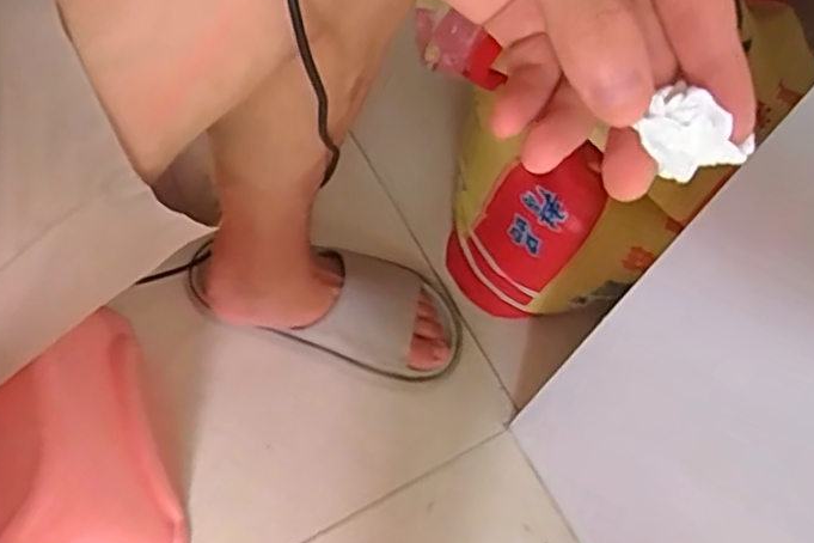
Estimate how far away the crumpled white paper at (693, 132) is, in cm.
22.6
